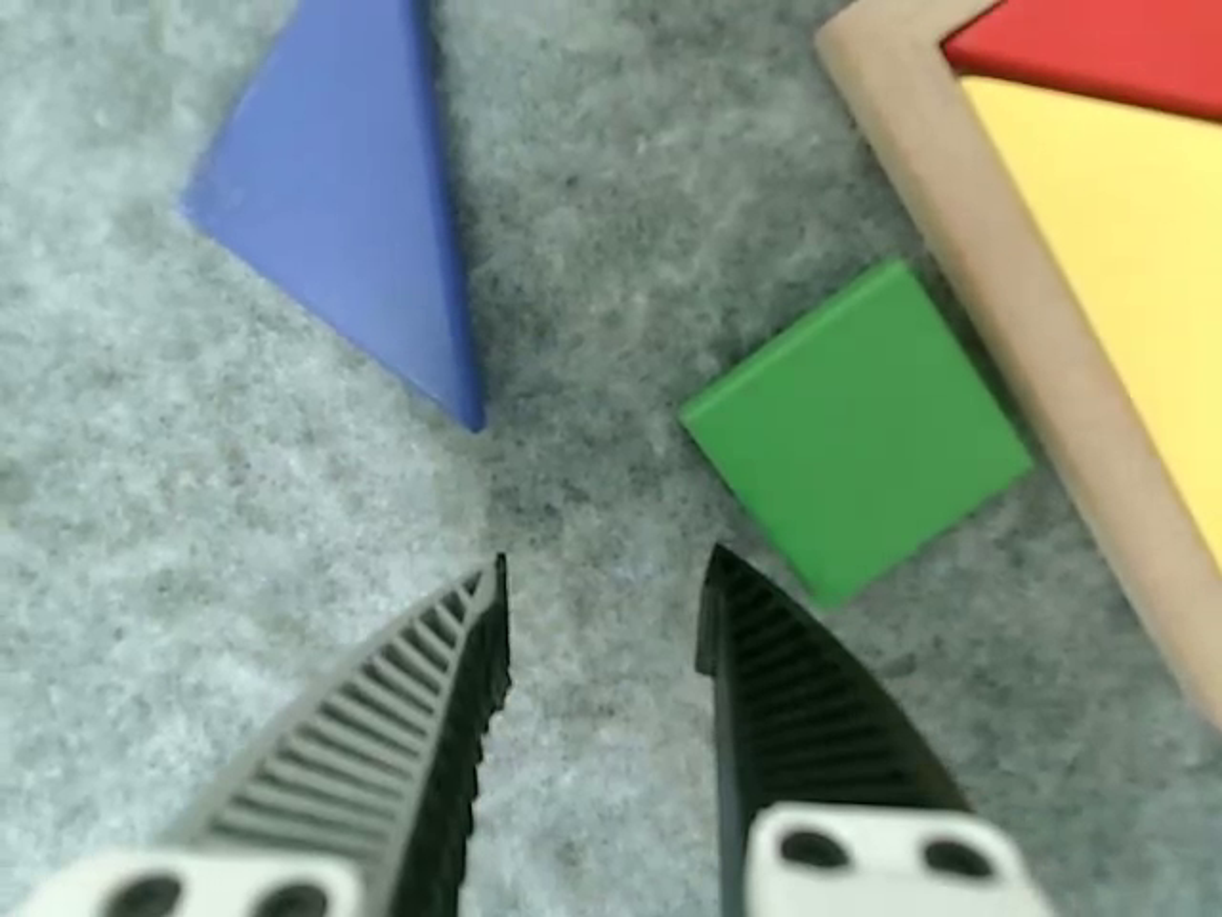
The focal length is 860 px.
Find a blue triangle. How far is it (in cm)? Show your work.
Pixel: (354, 203)
Edge pixels: (218, 240), (451, 206)
Apparent size = sqrt((451 - 218)**2 + (240 - 206)**2) = 235 px
True size ~ 3.0 cm
Distance from the camera = focal length * true size / apparent size = 860 * 3.0 / 235 = 11.0 cm
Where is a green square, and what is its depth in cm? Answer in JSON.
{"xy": [860, 430], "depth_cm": 11.8}
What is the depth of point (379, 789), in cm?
8.2
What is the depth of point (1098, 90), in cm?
10.8
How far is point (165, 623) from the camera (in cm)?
13.6
